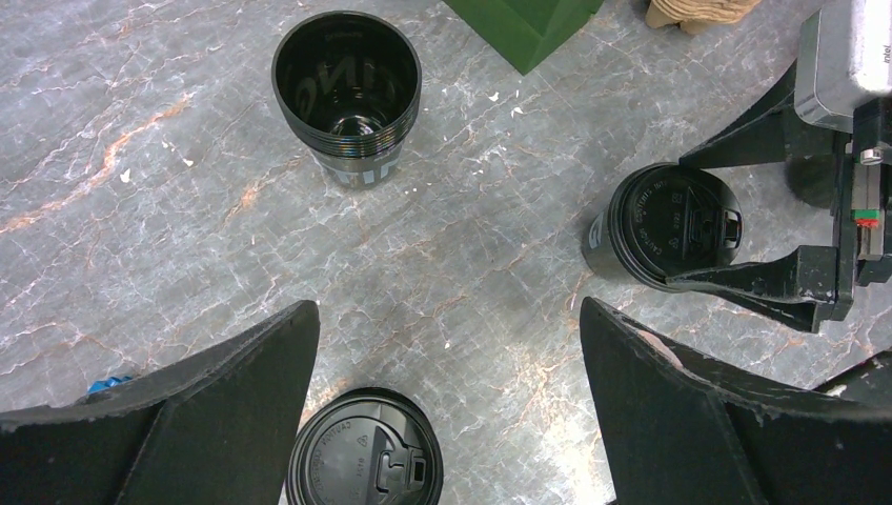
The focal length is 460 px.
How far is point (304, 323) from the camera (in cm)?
13.4
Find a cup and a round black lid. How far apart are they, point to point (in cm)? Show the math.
Cup: at (345, 60), depth ≈ 31.6 cm
Round black lid: at (680, 207), depth ≈ 30.3 cm
Difference in the image plane ≈ 25.0 cm
Depth difference = 31.6 - 30.3 = 1.3 cm
Distance = √(difference in the image plane² + depth difference²) = √(25.0² + 1.3²) = 25.0 cm
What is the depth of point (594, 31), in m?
0.452
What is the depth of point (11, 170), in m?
0.348
